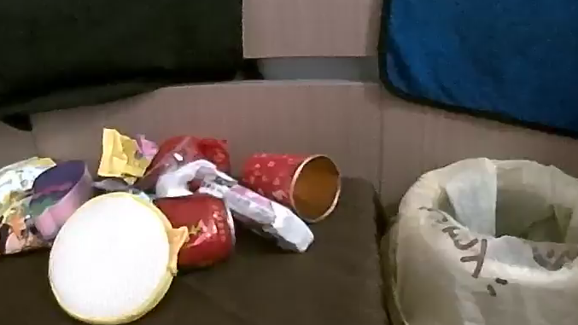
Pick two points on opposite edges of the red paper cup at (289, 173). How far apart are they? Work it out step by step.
Real span ≈ 9.4 cm
Endpoints: (256, 154), (336, 200)
Span in pixels = √((336 − 256)² + (200 − 154)²) = 92 px
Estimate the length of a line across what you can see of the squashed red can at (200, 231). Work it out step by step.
Real span ≈ 6.4 cm
Endpoints: (188, 195), (212, 265)
Span in pixels = √((212 − 188)² + (265 − 195)²) = 74 px
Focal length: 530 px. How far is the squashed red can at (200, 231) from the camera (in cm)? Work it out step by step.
Distance from the camera = focal length × real span ÷ span in pixels = 530 × 6.4 ÷ 74 = 45.8 cm
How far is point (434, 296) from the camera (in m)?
0.414
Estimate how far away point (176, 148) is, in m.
0.502
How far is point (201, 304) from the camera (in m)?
0.406
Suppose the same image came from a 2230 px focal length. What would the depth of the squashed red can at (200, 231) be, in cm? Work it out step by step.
Distance from the camera = focal length × real span ÷ span in pixels = 2230 × 6.4 ÷ 74 = 192.9 cm
